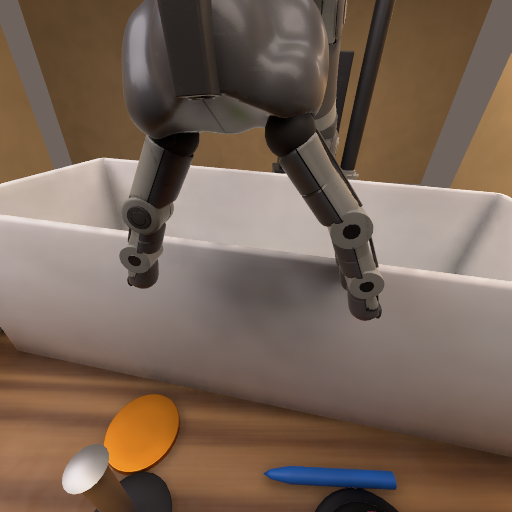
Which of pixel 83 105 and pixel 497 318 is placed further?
pixel 83 105

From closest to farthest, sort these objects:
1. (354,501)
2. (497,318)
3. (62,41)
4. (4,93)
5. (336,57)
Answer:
(497,318) < (354,501) < (336,57) < (4,93) < (62,41)

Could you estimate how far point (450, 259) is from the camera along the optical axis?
552mm

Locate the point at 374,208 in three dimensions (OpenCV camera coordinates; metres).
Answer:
(0.250, -0.100, 0.526)

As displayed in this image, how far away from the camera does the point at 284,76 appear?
0.10 metres

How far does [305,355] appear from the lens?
1.040ft

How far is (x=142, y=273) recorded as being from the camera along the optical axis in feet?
0.69

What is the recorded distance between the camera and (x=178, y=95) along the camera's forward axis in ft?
0.31

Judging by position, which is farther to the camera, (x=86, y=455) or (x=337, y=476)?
(x=337, y=476)

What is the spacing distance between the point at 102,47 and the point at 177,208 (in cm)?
431.8

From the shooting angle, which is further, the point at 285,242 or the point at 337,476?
the point at 285,242

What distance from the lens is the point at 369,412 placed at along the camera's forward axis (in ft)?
1.16

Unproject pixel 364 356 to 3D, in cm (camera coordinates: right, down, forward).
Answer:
(13.0, 12.0, 29.8)

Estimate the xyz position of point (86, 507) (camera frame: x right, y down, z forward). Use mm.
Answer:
(-197, 293, 290)

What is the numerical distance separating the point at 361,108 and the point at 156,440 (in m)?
0.98

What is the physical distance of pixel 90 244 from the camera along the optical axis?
0.943ft

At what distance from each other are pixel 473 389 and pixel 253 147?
4.25 metres

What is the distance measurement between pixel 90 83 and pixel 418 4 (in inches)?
178.82

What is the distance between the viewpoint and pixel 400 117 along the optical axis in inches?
151.96

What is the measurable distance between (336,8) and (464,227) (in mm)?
460

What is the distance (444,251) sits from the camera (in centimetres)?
54.6

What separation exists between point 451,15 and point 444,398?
499.0 centimetres

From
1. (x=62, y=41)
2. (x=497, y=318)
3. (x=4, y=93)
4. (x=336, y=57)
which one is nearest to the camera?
(x=497, y=318)
